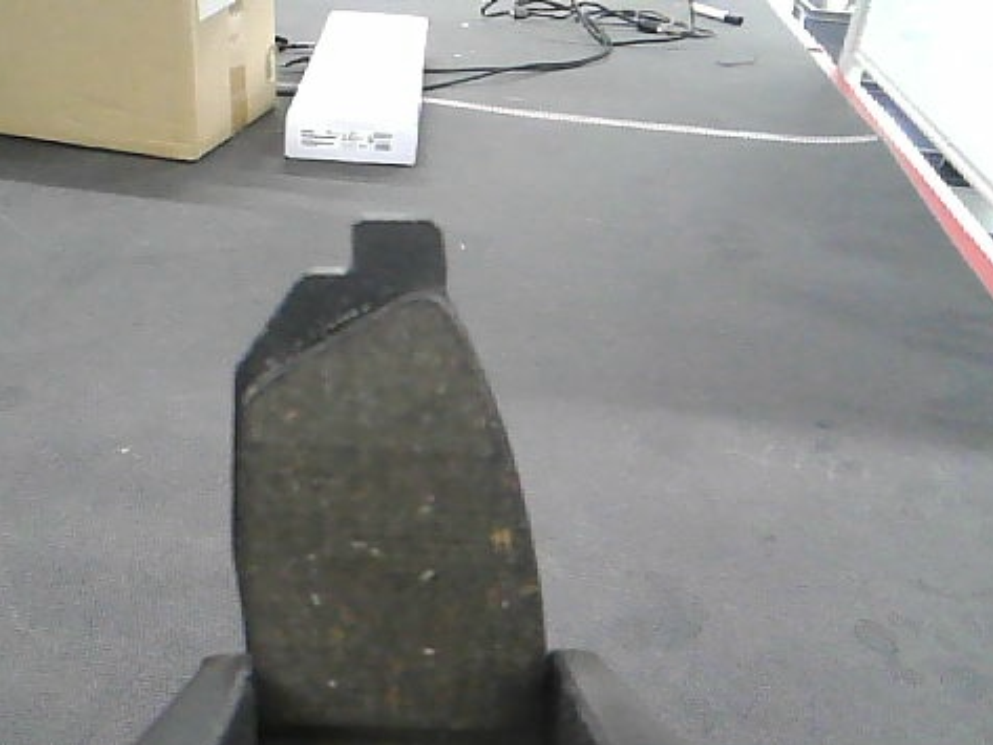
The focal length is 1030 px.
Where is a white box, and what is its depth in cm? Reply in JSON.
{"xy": [362, 89], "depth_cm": 115.4}
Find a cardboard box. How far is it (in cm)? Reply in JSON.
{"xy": [164, 78], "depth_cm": 101.6}
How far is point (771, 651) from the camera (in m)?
0.491
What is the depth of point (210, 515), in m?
0.556
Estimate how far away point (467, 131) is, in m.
1.197
